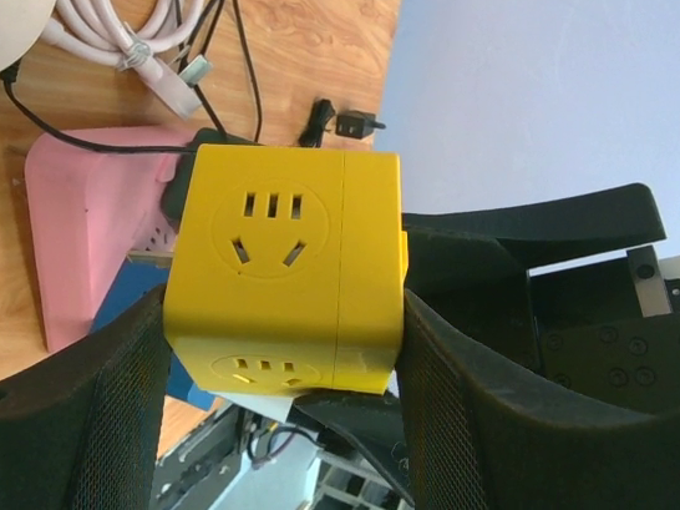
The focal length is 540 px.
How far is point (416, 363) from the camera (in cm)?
8.6
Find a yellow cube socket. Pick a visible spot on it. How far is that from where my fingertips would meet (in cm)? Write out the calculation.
Where the fingertips would meet: pixel (284, 283), depth ≈ 14.9 cm
Yellow cube socket: pixel (283, 301), depth ≈ 12.7 cm
Forward = object depth - fingertip depth = 12.7 - 14.9 = -2.2 cm
Right of the fingertips ≈ 0.0 cm
Down from the fingertips ≈ 0.1 cm
Distance = √(forward² + right² + down²) = √((-2.2)² + 0.0² + 0.1²) = 2.2 cm
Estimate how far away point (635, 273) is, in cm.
19.7
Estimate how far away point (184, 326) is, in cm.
10.4
